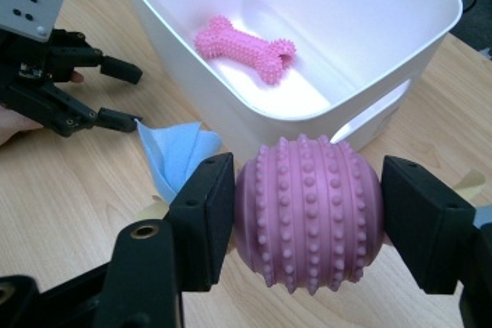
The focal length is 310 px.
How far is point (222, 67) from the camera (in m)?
0.365
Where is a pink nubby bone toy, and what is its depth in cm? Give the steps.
Pixel: (221, 41)
Endpoints: (201, 30), (288, 66)
Size in the image = sqrt((288 - 201)^2 + (66 - 30)^2) = 94 px
True size: about 10.9 cm
Depth = focal length * true size / size in the image = 310 * 10.9 / 94 = 35.9 cm
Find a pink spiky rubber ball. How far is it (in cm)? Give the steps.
Pixel: (309, 204)
Endpoints: (235, 214), (382, 214)
Size in the image = 382 - 235 = 147 px
True size: about 4.7 cm
Depth = focal length * true size / size in the image = 310 * 4.7 / 147 = 9.9 cm
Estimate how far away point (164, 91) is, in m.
0.357
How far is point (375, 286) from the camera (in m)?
0.267
